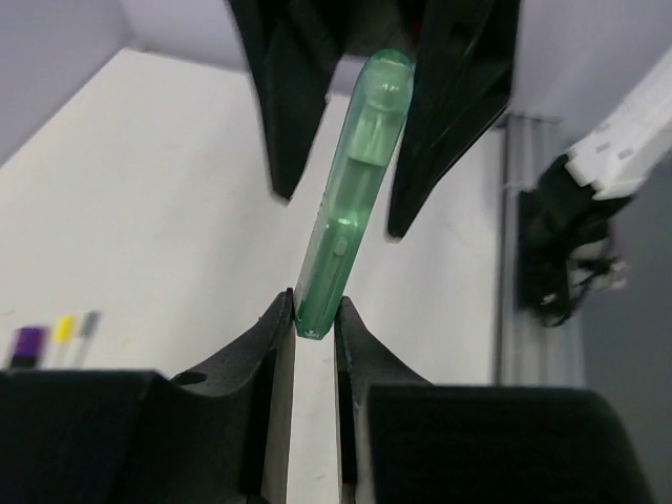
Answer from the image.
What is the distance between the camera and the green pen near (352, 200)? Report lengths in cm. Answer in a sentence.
The estimated depth of the green pen near (352, 200) from the camera is 10.3 cm.

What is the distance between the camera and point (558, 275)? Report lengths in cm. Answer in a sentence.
The estimated depth of point (558, 275) from the camera is 50.8 cm.

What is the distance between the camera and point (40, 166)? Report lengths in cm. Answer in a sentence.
The estimated depth of point (40, 166) from the camera is 57.9 cm.

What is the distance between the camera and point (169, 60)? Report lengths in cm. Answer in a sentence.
The estimated depth of point (169, 60) from the camera is 73.6 cm.

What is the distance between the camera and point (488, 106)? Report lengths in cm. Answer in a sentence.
The estimated depth of point (488, 106) from the camera is 16.7 cm.

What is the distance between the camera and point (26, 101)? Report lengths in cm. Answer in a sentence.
The estimated depth of point (26, 101) from the camera is 59.5 cm.

